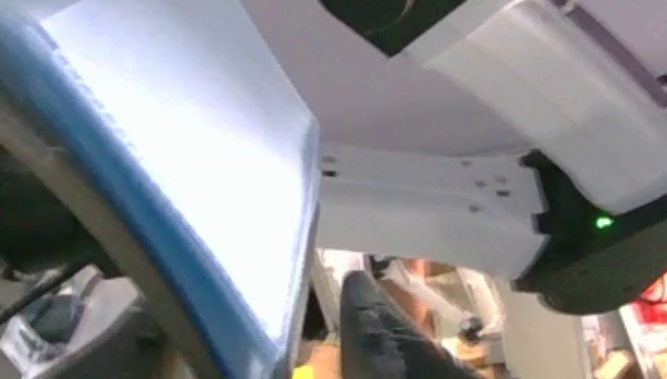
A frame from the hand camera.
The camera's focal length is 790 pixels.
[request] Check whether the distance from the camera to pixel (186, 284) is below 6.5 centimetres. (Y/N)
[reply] N
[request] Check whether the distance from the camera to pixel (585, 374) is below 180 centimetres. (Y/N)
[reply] Y
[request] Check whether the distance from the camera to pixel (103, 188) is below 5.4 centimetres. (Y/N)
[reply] N
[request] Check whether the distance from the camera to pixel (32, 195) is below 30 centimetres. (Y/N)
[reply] N
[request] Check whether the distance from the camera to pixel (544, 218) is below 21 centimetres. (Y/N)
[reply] N
